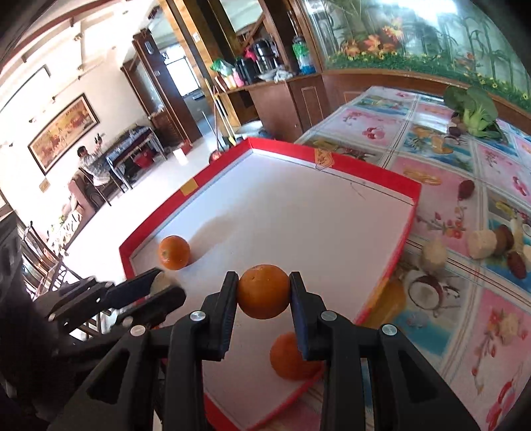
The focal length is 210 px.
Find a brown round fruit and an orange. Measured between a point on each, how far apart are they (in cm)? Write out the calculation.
Brown round fruit: pixel (262, 295), depth: about 10.1 cm
Orange: pixel (288, 364), depth: about 9.5 cm
Difference in the image plane: about 4.5 cm
Depth difference = 10.1 - 9.5 = 0.6 cm
Straight-line distance = sqrt(difference in the image plane^2 + depth difference^2) = sqrt(4.5^2 + 0.6^2) = 4.5 cm
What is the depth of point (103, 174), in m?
2.57
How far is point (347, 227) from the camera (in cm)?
17.7
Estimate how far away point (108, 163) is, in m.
2.60
